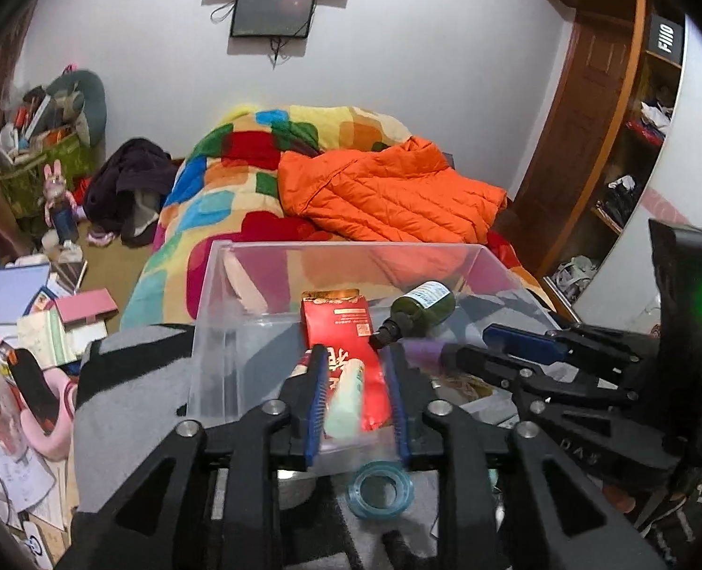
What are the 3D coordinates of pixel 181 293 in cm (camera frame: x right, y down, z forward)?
(-23.2, 1.3, 34.9)

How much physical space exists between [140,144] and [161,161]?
117 mm

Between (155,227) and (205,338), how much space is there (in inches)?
29.75

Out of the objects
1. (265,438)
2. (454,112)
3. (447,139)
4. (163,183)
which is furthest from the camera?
(447,139)

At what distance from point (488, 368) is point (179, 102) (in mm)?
1749

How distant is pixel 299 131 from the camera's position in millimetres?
732

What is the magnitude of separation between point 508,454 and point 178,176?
0.84 metres

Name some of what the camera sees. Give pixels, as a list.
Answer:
- grey blanket (124,422)
- blue tape ring (381,488)

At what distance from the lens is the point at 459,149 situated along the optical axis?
6.035 ft

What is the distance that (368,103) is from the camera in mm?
1468

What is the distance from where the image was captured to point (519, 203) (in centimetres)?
216.0

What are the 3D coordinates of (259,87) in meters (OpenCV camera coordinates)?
(-0.506, -1.061, 1.238)

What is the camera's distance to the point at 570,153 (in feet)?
5.02

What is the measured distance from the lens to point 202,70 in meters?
1.05

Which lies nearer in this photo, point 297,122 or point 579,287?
point 297,122

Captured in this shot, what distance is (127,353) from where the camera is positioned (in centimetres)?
18.5

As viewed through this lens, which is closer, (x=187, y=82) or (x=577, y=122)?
(x=187, y=82)

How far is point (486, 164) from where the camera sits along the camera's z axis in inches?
78.35
